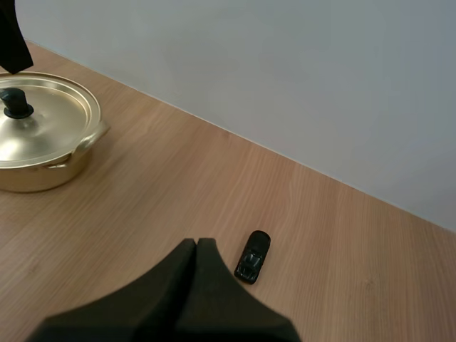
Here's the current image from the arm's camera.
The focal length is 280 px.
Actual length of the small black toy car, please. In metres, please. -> 0.065
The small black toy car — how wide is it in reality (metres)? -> 0.028
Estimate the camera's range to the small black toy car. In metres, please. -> 0.322
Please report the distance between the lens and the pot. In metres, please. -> 0.294
